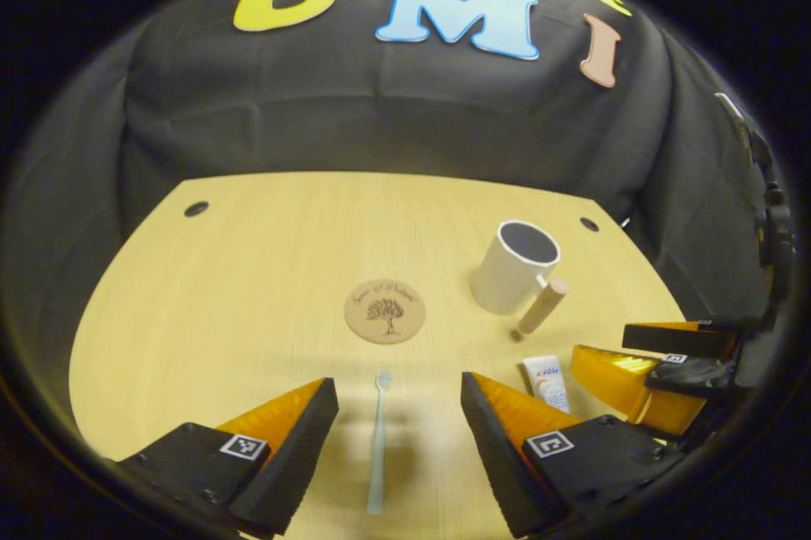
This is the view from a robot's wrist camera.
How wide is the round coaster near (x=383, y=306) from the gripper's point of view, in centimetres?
9.3 cm
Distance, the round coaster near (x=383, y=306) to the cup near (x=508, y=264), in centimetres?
Around 15.2 cm.
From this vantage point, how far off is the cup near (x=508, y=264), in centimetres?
Depth: 27.0 cm.
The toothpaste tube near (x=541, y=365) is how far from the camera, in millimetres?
Looks like 242 mm.
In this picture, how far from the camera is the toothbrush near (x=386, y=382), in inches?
Looks like 9.5 in.
